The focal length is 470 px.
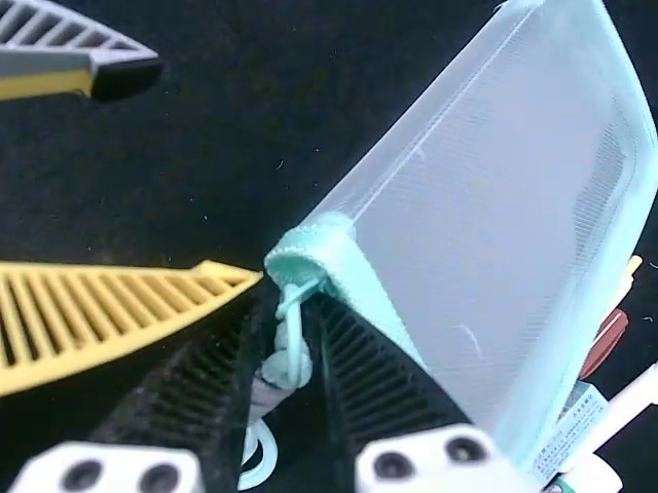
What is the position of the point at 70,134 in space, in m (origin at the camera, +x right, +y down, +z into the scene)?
(-0.114, -0.048, 0.211)

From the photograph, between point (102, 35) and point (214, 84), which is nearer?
point (102, 35)

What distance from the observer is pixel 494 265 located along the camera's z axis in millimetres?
228

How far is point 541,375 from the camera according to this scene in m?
0.225

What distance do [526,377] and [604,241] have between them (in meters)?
0.085

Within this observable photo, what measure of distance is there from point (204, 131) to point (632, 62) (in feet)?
0.750

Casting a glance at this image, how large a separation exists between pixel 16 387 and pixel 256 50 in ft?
0.620

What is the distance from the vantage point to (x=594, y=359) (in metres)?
0.233

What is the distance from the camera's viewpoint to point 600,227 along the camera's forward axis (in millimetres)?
248

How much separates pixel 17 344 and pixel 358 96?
0.619 feet

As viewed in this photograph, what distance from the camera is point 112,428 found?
0.080m

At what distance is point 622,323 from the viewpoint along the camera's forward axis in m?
0.237

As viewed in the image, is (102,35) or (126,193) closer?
(102,35)

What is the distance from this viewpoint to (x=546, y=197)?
0.785ft

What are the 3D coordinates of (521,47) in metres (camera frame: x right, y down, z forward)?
(0.098, -0.096, 0.232)

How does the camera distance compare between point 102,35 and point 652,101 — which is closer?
point 102,35

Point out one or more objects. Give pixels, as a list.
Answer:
- zip cord [295, 344]

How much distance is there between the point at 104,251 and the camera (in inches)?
8.25
